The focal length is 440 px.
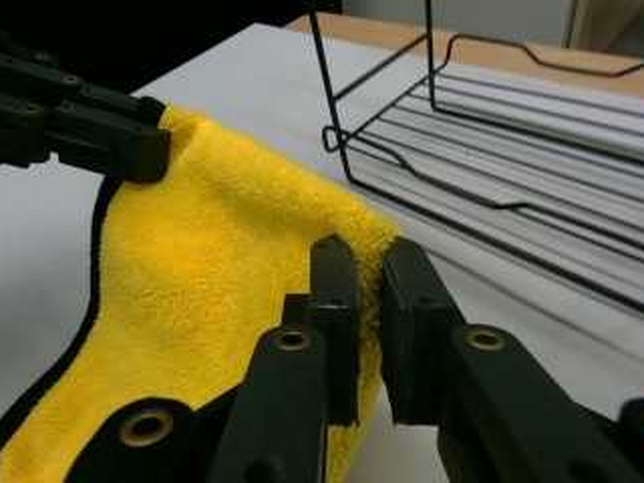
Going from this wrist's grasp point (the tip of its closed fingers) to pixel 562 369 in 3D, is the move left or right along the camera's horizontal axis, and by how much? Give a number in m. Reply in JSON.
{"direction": "right", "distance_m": 0.098}

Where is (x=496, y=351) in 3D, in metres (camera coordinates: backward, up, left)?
(-0.065, -0.016, -0.026)

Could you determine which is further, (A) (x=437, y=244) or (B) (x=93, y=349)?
(A) (x=437, y=244)

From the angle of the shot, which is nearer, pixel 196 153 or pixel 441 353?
pixel 441 353

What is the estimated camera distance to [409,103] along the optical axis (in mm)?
370

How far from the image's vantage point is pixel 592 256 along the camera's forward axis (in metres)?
0.231

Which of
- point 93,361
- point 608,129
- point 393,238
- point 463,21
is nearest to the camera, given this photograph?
point 393,238

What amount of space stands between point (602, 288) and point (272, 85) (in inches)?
13.99

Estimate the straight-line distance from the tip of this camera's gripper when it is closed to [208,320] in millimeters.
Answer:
73

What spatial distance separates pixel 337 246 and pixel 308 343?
0.035m

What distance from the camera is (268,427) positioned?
5.1 centimetres

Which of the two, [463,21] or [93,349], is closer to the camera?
[93,349]

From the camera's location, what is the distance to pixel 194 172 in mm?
168

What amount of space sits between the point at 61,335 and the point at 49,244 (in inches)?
4.01

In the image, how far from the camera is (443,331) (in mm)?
76

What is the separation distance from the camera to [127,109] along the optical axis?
0.575 ft

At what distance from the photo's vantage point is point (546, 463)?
0.045 m

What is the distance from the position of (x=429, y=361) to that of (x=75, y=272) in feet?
1.001

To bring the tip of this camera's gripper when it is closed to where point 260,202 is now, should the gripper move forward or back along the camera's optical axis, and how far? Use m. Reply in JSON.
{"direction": "forward", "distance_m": 0.037}

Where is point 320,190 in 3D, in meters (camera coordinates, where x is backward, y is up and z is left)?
(-0.119, 0.014, 0.000)

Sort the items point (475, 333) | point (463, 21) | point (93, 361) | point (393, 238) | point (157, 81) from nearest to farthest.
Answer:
point (475, 333) → point (393, 238) → point (93, 361) → point (157, 81) → point (463, 21)

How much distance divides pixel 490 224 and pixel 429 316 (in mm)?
204

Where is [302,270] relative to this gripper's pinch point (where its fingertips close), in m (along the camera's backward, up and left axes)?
(-0.018, -0.002, 0.015)

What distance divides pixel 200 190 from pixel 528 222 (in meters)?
0.190

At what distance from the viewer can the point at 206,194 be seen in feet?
0.542

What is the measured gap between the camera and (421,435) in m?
0.187

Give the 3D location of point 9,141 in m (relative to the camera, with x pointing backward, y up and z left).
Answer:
(-0.154, 0.035, 0.110)
